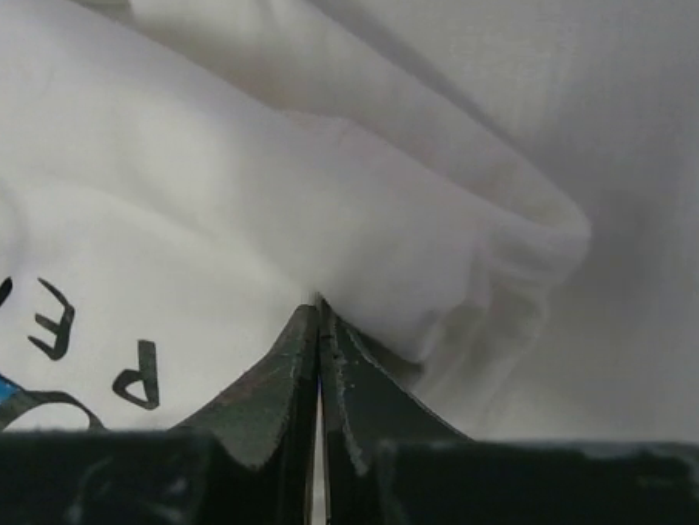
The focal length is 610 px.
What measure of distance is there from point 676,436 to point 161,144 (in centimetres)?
12.2

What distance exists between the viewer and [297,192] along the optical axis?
12.5 cm

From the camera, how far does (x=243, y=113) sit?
12.3 centimetres

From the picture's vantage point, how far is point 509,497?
33mm

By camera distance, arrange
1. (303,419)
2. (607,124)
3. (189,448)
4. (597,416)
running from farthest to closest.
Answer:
1. (597,416)
2. (607,124)
3. (303,419)
4. (189,448)

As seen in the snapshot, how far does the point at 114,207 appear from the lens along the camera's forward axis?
0.15 metres

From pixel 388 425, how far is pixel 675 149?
6.8 cm

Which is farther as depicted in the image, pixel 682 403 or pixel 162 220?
pixel 162 220

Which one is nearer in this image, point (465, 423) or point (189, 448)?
point (189, 448)

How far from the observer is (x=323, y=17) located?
0.12m

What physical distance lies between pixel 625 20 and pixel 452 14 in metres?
0.03

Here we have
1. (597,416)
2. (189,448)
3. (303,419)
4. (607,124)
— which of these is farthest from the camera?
(597,416)

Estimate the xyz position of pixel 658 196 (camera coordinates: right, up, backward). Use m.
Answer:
(0.054, 0.012, -0.106)

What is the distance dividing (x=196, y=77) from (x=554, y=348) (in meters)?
0.09

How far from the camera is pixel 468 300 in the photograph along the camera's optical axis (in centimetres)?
12.5

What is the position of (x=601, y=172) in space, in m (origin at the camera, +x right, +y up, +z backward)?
(0.045, 0.016, -0.109)

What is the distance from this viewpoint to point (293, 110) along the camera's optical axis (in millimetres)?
133

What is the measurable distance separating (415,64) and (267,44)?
33mm

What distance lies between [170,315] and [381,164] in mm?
72

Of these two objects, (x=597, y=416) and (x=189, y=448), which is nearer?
(x=189, y=448)

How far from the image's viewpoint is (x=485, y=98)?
0.377 feet

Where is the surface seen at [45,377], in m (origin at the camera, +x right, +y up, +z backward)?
(-0.094, -0.035, -0.185)

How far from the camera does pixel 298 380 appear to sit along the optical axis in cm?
9.7
